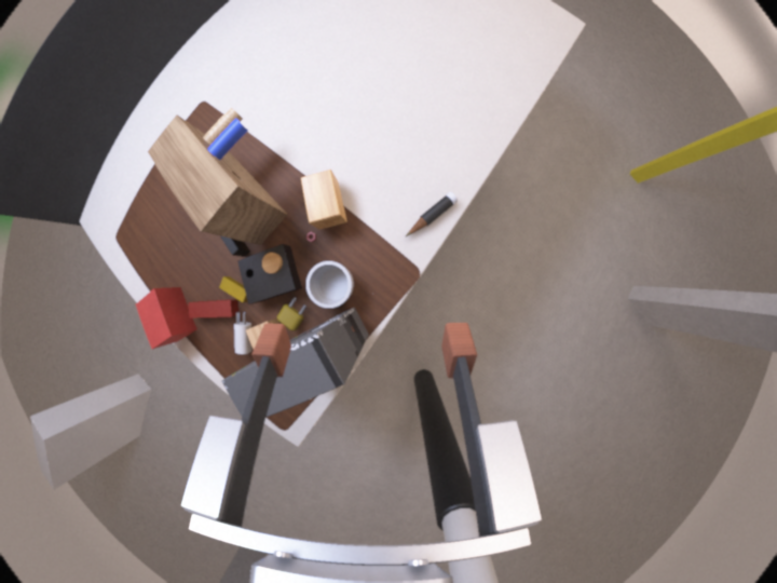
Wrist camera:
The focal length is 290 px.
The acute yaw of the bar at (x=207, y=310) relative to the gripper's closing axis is 3 degrees.
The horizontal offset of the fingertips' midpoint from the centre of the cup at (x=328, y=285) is 78 mm.
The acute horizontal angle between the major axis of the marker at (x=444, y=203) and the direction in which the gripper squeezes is 40 degrees.
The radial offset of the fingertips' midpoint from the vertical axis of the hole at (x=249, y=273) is 203 mm.
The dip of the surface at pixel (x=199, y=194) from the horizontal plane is 0 degrees.
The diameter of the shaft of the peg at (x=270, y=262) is 29 mm.
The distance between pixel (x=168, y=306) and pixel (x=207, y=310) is 73 mm.
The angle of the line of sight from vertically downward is 3 degrees.
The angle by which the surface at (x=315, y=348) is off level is 1 degree.
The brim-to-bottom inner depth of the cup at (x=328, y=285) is 41 mm.
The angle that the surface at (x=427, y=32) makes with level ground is 0 degrees.
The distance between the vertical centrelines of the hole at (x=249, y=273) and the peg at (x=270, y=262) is 41 mm.
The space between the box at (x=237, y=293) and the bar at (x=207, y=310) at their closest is 5 mm.
